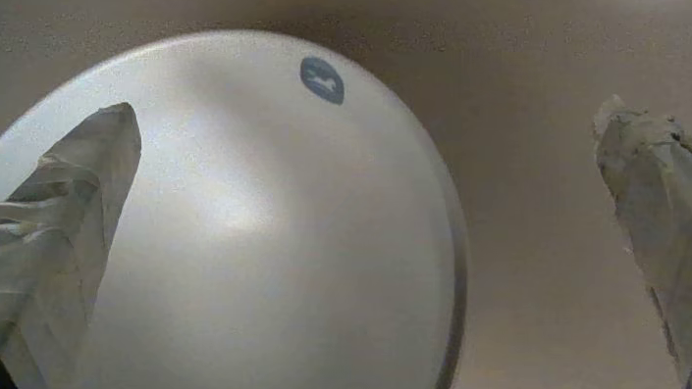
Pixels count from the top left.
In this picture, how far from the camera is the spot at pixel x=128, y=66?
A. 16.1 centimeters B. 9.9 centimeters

A

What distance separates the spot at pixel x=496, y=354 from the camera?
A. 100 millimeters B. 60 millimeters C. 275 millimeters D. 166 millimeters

D

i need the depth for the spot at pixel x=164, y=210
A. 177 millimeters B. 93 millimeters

A

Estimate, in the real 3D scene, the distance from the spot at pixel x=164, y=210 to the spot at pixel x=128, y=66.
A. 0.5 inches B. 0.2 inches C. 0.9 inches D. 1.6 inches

D

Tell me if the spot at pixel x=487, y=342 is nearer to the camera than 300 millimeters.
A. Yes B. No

A

